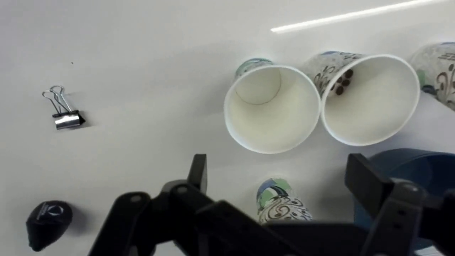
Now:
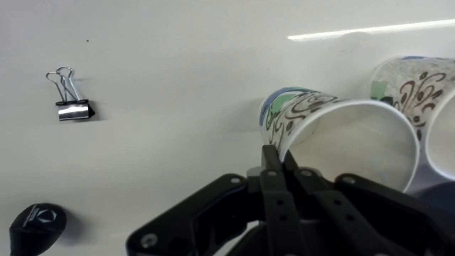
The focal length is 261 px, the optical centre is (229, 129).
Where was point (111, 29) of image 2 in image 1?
[90, 53]
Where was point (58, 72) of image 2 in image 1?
[51, 90]
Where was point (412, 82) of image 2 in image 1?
[319, 74]
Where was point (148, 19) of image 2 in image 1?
[118, 42]
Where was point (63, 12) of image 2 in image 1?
[50, 44]
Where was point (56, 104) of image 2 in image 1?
[52, 116]
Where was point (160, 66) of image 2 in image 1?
[133, 78]
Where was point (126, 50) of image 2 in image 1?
[103, 68]
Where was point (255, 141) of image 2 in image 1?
[219, 131]
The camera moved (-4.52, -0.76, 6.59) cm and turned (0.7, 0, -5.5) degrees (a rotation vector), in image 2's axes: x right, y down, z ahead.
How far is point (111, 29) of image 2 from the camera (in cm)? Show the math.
In image 1: (90, 53)
Lens distortion: small
Corrected for the turn = (90, 53) rotated by (-0.7, 0, 5.5) degrees = (98, 44)
Parallax in y = 44 − 29 = 15 px
Pixels from centre = 44 − 129 = -85 px
Depth = (focal length × move down − pixels from centre × move ahead) / parallax = (261 × (-0.76) − (-85) × 6.59) / 15 = (-198.36 − (-560.15)) / 15 = 361.79 / 15 = 24.1 cm
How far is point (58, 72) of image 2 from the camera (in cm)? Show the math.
In image 1: (51, 90)
Lens distortion: small
Corrected for the turn = (51, 90) rotated by (-0.7, 0, 5.5) degrees = (56, 76)
Parallax in y = 76 − 72 = 4 px, too small to triangulate
Depth by eye ≈ 26.8 cm
